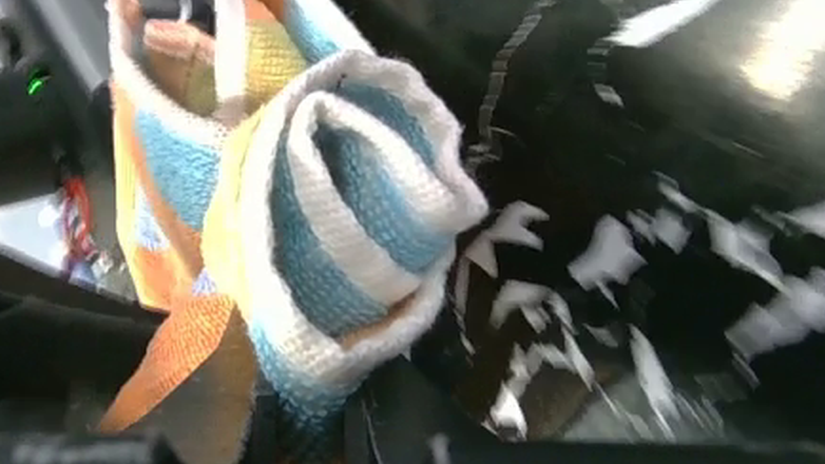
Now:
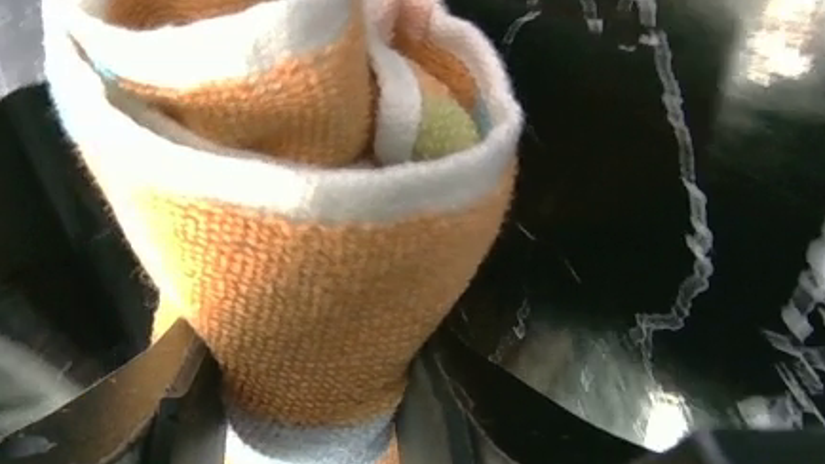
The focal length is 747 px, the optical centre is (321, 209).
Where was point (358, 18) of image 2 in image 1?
moved
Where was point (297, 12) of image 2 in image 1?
moved
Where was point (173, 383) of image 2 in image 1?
on the gripper
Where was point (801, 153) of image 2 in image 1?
moved
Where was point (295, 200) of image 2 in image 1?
moved
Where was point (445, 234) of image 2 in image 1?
moved
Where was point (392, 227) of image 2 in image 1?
moved
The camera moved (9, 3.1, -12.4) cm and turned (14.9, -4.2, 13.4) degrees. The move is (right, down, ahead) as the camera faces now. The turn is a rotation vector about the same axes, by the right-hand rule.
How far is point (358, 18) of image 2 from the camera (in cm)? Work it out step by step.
In image 1: it moved, so can't triangulate
Estimated depth ≈ 9.4 cm
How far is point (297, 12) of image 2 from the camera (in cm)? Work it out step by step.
In image 1: it moved, so can't triangulate
Estimated depth ≈ 8.7 cm
